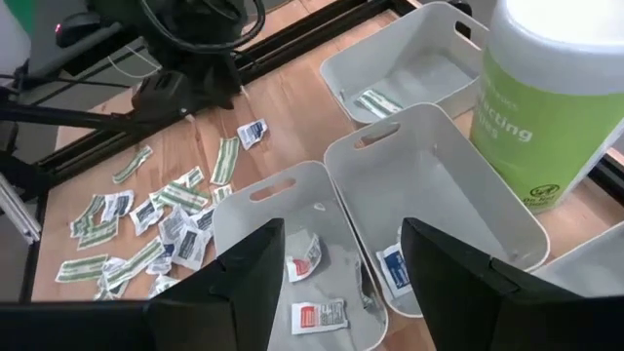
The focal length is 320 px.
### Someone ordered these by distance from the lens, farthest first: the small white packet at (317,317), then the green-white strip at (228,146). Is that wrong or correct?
Wrong.

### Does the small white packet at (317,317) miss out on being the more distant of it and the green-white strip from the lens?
Yes.

